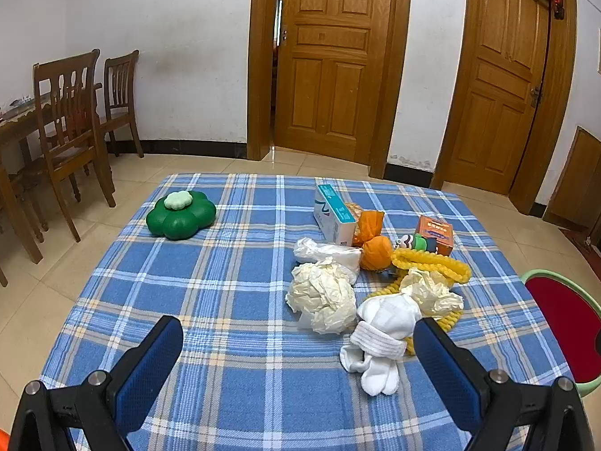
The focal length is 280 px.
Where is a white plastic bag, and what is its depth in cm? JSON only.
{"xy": [319, 289], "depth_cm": 22.4}
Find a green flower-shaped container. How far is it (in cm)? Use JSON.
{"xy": [178, 224], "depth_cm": 31.3}
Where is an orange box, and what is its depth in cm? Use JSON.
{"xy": [428, 228], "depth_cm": 29.9}
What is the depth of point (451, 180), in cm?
195.6
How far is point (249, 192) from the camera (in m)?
0.432
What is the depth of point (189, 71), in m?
1.600
